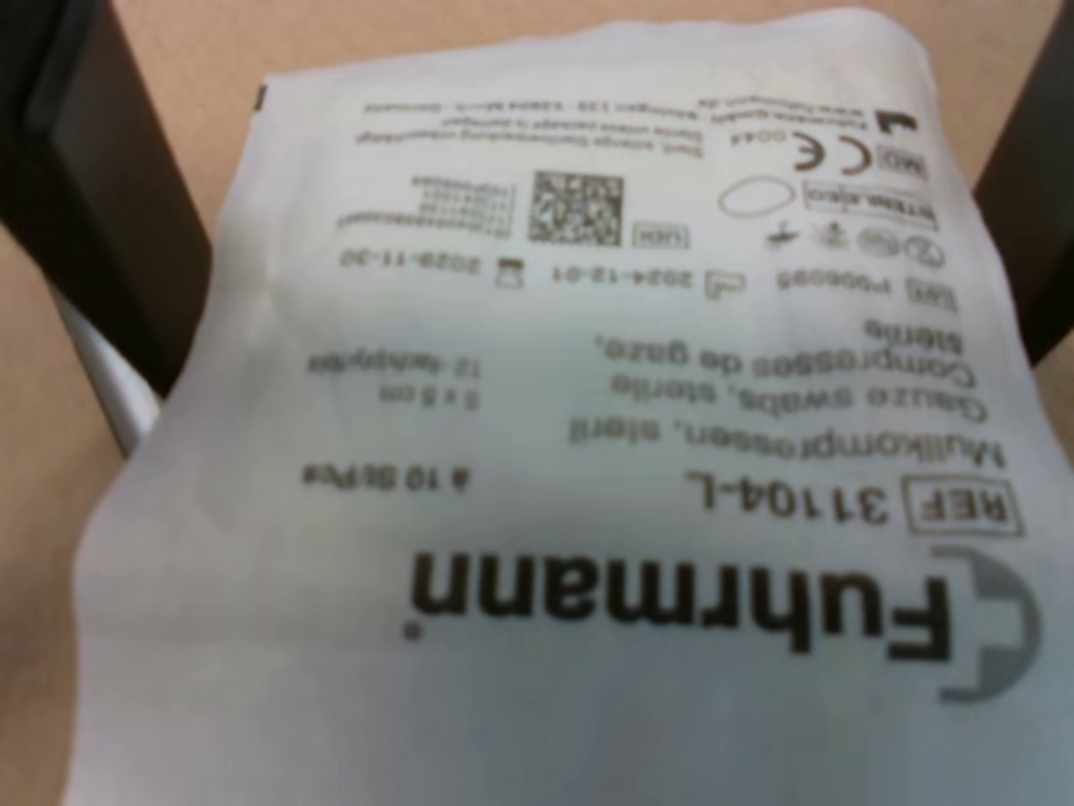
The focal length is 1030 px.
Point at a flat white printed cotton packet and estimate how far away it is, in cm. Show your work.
Location: (569, 469)
Edge pixels: (165, 408), (1041, 408)
Size in the image = 1041 - 165 = 876 px
True size: about 6.8 cm
Depth = focal length * true size / size in the image = 1030 * 6.8 / 876 = 8.0 cm
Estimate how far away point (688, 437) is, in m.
0.076
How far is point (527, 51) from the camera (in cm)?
10.8
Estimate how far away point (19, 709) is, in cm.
9.1
